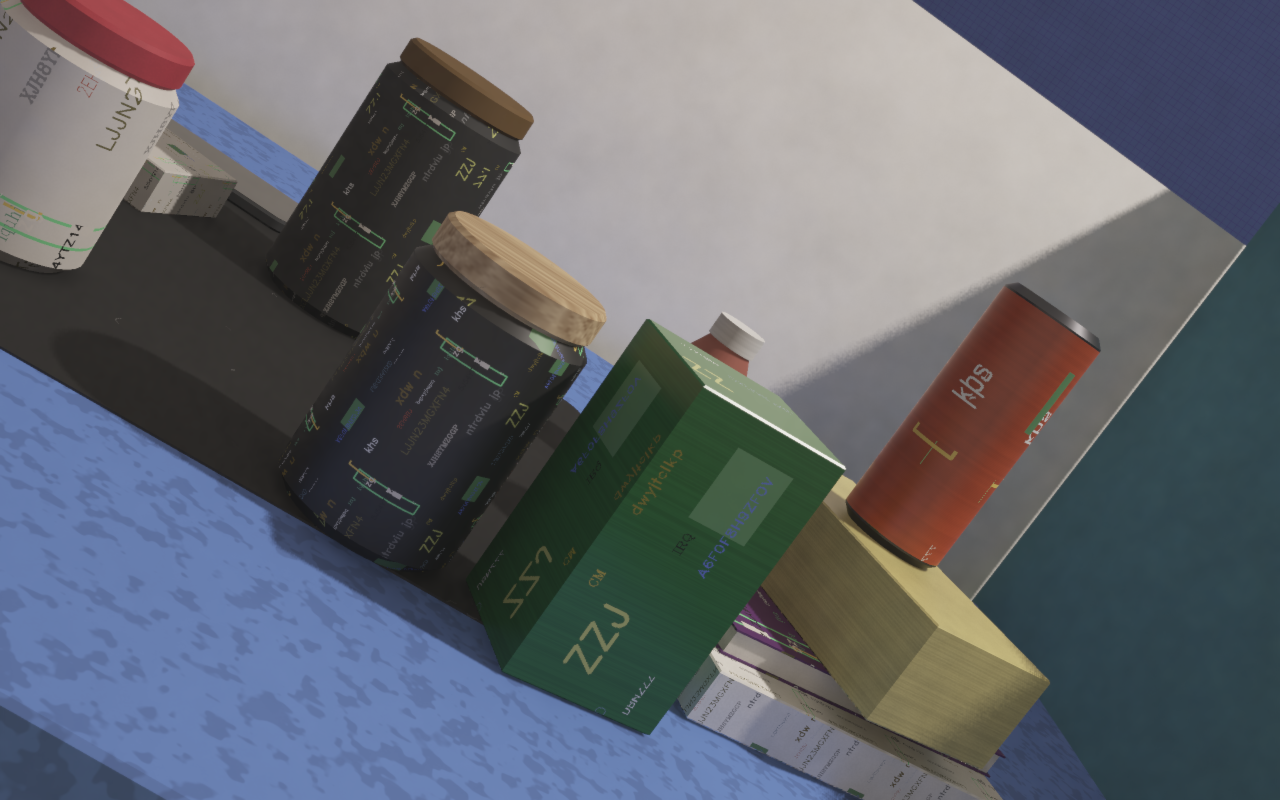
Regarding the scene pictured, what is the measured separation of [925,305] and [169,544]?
856 mm

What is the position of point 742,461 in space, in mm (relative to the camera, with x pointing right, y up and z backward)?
(37, -22, -557)

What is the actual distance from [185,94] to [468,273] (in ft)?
2.140

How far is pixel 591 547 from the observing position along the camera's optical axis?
0.552 m

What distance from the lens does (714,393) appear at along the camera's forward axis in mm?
541

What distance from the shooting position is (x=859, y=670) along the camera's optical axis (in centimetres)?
66.2

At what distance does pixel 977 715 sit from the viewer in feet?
2.206

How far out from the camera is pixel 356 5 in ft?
3.861

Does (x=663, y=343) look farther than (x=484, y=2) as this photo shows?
No

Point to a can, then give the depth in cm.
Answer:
(971, 426), 69.9 cm

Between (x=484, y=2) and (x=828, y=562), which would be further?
(x=484, y=2)

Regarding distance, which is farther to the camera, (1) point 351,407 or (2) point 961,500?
(2) point 961,500

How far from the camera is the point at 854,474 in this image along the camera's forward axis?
128.3cm

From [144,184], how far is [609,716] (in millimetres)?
389

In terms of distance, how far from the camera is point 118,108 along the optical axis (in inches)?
23.66

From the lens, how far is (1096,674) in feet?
3.471

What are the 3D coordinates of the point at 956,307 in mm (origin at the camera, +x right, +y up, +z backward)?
(256, 75, -1251)

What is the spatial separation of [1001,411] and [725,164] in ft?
1.843
